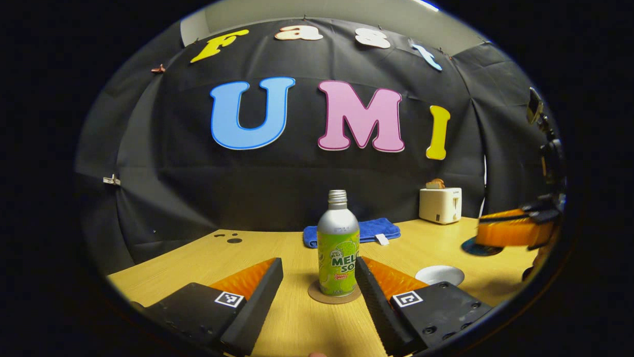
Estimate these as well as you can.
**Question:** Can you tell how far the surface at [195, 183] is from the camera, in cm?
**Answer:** 47.0 cm

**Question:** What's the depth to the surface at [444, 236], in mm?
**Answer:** 379 mm

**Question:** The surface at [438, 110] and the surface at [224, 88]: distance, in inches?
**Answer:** 36.7 in

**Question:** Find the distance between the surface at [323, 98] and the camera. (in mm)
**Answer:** 509 mm

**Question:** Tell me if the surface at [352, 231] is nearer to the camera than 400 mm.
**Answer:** yes

